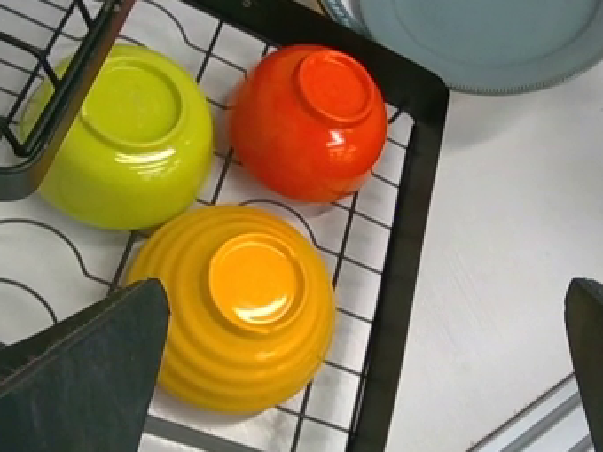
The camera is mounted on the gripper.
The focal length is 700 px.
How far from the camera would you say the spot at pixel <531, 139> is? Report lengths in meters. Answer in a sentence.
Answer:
In camera coordinates, the spot at pixel <531, 139> has a depth of 0.597 metres.
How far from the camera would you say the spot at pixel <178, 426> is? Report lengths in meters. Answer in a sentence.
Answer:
In camera coordinates, the spot at pixel <178, 426> has a depth of 0.351 metres.
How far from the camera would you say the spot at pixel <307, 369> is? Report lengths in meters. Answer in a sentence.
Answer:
In camera coordinates, the spot at pixel <307, 369> has a depth of 0.408 metres.
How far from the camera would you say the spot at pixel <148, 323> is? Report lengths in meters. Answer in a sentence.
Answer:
In camera coordinates, the spot at pixel <148, 323> has a depth of 0.140 metres.
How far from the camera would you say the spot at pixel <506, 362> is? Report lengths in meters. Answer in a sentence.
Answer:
In camera coordinates, the spot at pixel <506, 362> has a depth of 0.508 metres.
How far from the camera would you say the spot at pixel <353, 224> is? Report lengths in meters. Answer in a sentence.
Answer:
In camera coordinates, the spot at pixel <353, 224> has a depth of 0.488 metres.
